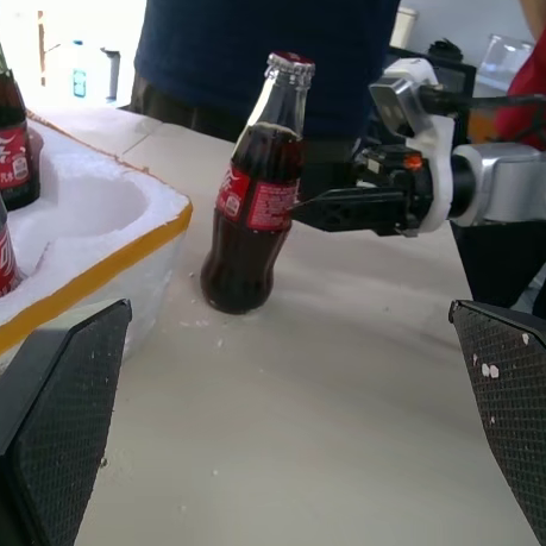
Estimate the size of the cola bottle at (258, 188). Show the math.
True span: about 18.0 cm
Opposite edges: (232, 313), (287, 53)
Span in pixels = sqrt((287 - 232)^2 + (313 - 53)^2) = 266 px
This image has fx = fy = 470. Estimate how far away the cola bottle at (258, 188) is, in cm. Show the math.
Depth = focal length * true span / span in pixels = 470 * 18.0 / 266 = 31.8 cm
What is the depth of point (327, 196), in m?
0.31
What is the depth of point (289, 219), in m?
0.32
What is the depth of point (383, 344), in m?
0.36
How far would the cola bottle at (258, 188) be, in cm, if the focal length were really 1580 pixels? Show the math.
Depth = focal length * true span / span in pixels = 1580 * 18.0 / 266 = 106.9 cm
